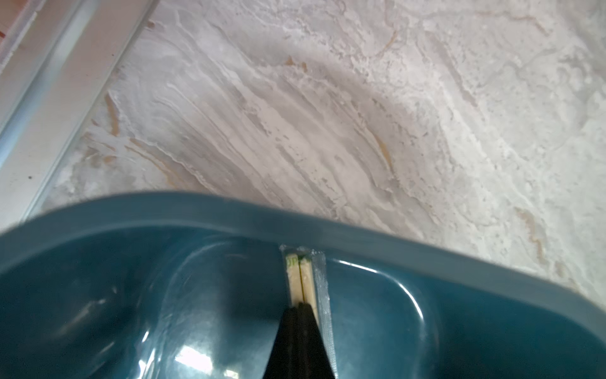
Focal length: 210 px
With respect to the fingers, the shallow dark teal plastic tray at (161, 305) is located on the left.
